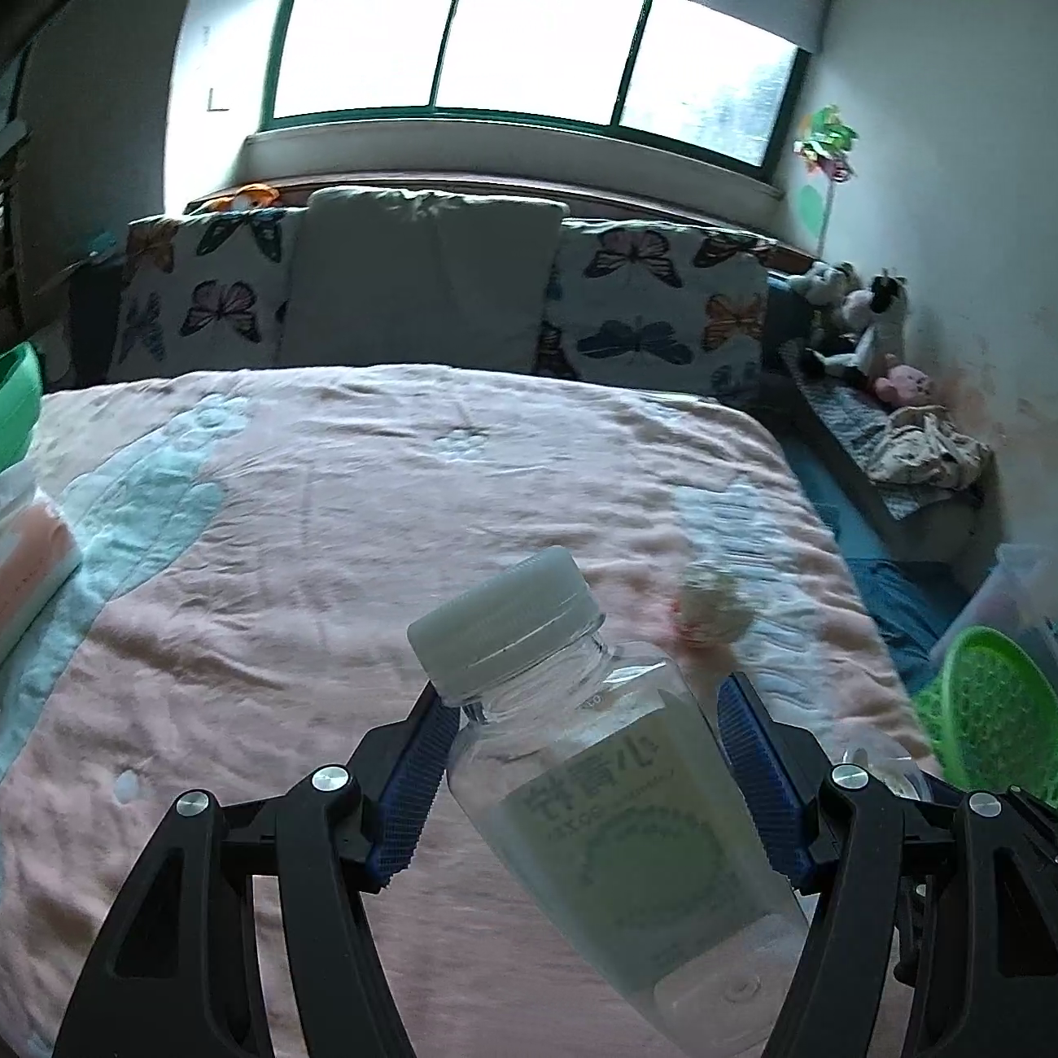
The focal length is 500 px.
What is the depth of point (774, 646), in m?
0.322
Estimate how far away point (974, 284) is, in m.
0.810
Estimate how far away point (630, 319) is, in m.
1.020
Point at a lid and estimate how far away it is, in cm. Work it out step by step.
Position in the image: (535, 608)
Endpoints: (425, 668), (585, 582)
Span in the image = √((585 - 425)² + (668 - 582)²) = 182 px
Actual span ≈ 4.0 cm
Distance = focal length · actual span / span in the image = 500 · 4.0 / 182 = 11.0 cm
